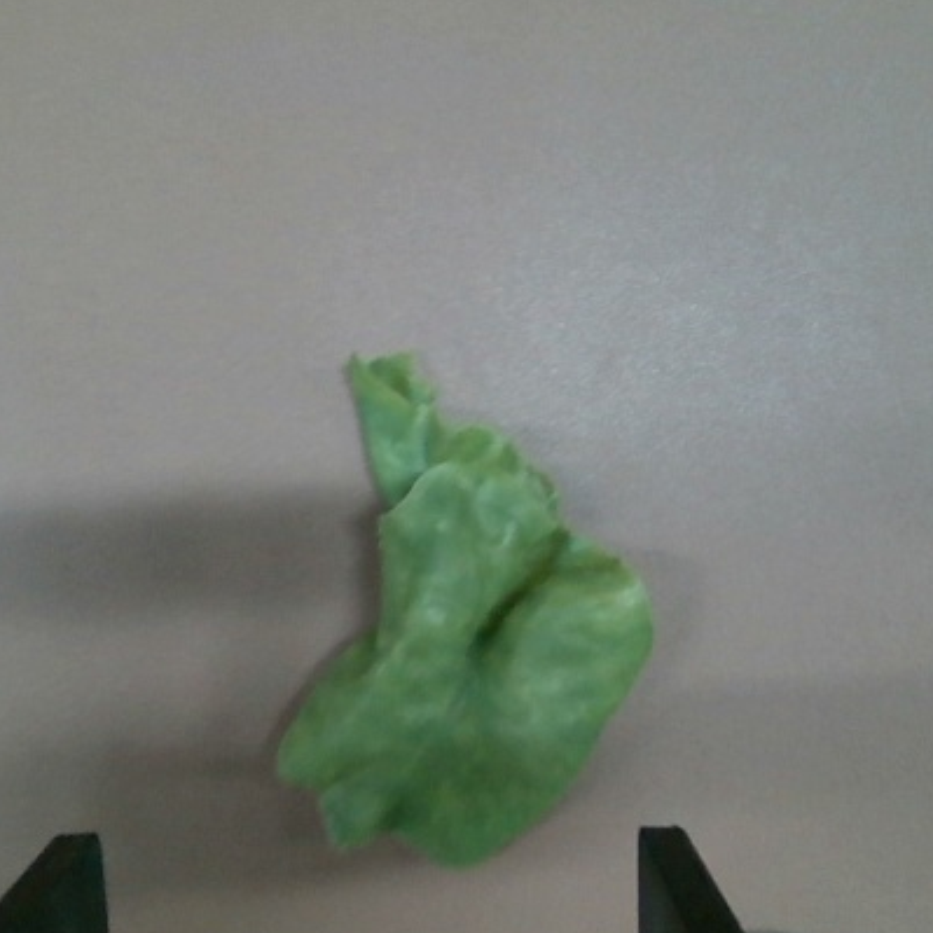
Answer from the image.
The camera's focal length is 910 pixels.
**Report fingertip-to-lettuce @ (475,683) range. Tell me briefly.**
approx 6.5 cm

